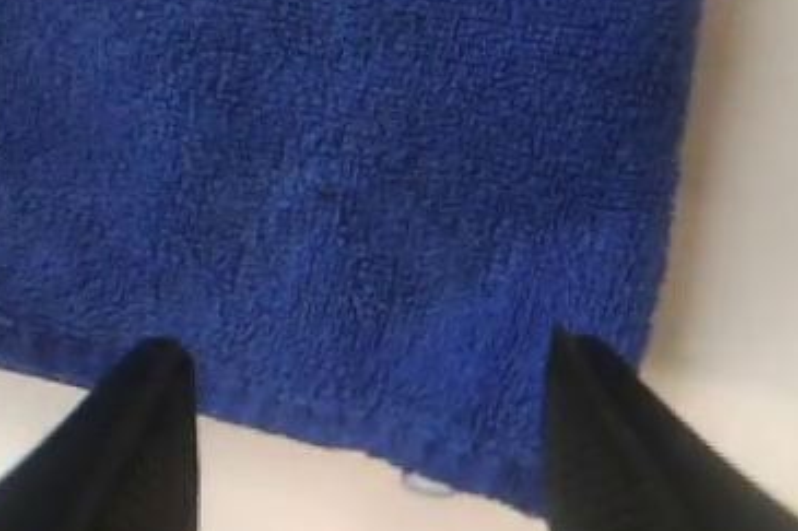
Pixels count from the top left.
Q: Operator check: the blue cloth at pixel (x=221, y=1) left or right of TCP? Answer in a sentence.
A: The blue cloth at pixel (x=221, y=1) is positioned to the gripper's left.
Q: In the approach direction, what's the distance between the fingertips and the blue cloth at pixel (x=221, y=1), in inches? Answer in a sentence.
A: Along the gripper's pointing direction, the blue cloth at pixel (x=221, y=1) lies ahead of the fingertips by 2.5 in.
